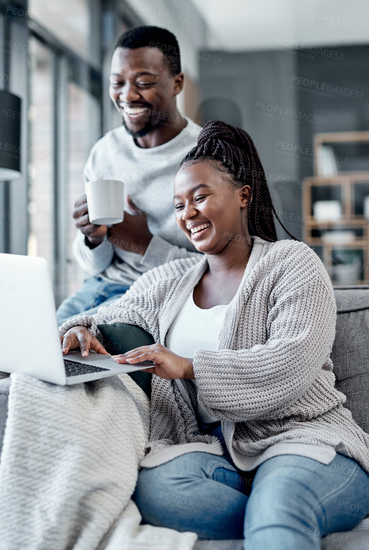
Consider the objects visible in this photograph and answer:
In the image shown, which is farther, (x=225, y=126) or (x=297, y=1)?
(x=297, y=1)

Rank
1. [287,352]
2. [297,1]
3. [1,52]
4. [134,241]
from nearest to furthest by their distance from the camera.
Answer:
[287,352] → [134,241] → [1,52] → [297,1]

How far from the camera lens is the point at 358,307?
135 centimetres

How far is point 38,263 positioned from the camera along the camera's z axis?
858 mm

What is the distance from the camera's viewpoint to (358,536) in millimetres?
982

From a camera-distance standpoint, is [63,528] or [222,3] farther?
[222,3]

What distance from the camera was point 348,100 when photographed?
4.36 metres

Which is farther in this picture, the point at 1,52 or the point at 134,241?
the point at 1,52

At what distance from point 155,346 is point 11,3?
2.36m

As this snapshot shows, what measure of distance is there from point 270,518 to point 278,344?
0.33m

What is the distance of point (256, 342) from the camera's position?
3.75ft

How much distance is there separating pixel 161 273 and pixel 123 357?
0.43 metres

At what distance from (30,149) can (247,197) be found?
79.5 inches

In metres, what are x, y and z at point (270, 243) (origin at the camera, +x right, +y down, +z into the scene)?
(0.22, -0.08, 1.30)

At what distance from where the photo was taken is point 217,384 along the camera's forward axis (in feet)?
3.36

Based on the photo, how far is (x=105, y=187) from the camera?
1467 millimetres

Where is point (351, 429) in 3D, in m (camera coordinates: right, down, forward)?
(0.36, 0.33, 1.10)

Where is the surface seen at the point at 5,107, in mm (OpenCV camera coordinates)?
(-695, -650, 1976)

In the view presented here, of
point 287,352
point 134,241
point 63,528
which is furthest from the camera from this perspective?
point 134,241

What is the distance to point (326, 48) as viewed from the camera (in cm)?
435

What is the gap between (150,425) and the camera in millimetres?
1183

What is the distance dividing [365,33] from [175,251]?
356cm

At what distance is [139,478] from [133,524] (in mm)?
110
